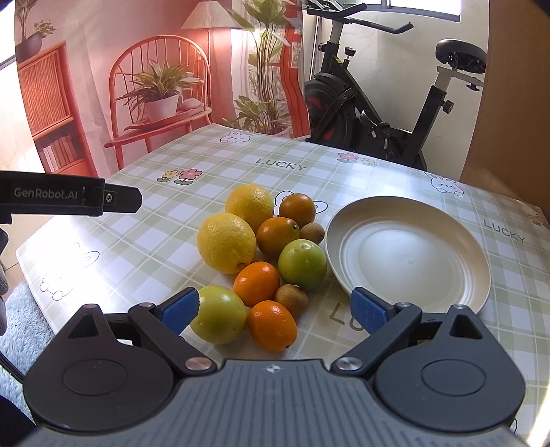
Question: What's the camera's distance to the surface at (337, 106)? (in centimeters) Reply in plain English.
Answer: The range from the camera to the surface at (337, 106) is 108.6 cm.

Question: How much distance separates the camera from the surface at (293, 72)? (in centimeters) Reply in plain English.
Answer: The range from the camera to the surface at (293, 72) is 110.5 cm.

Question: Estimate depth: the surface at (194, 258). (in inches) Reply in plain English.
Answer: The distance between the lens and the surface at (194, 258) is 10.7 in.

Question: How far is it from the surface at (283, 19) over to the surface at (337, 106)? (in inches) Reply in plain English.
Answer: The estimated distance from the surface at (337, 106) to the surface at (283, 19) is 19.3 in.

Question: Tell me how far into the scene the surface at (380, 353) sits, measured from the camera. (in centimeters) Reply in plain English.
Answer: The z-distance from the camera to the surface at (380, 353) is 5.9 cm.

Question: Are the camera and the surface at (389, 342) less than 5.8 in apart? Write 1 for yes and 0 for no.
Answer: 1

